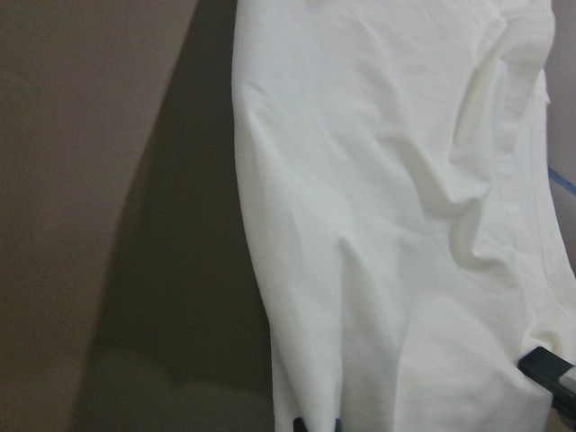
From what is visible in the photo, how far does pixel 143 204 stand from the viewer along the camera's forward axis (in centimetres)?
20.3

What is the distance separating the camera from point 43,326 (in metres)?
0.175

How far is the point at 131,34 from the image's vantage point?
0.212 metres

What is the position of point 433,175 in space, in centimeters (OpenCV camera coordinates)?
(10.2, -3.0, 29.4)

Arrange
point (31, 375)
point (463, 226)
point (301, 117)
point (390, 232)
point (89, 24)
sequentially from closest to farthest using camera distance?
point (31, 375) < point (89, 24) < point (301, 117) < point (390, 232) < point (463, 226)

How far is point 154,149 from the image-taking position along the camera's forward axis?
0.688ft

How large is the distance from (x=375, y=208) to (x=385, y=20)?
0.475 ft

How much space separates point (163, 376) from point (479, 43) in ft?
1.175

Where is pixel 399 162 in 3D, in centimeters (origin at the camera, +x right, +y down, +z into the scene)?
(7.5, -3.8, 28.4)

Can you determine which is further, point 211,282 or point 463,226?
point 463,226

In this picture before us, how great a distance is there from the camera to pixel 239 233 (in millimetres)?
228

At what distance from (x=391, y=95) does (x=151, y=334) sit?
0.218m

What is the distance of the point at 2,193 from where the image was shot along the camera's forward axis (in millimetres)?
173

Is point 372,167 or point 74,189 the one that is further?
point 372,167

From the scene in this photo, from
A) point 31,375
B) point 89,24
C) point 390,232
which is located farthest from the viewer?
point 390,232

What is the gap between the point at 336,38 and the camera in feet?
0.907

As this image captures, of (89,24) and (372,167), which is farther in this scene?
(372,167)

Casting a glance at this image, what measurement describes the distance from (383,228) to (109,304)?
0.544 feet

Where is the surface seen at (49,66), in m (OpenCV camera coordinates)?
(-0.108, -0.069, 0.190)

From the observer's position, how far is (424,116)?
0.308 metres

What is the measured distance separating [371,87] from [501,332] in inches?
7.58

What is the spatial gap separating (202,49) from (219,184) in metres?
0.076

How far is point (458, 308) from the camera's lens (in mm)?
286
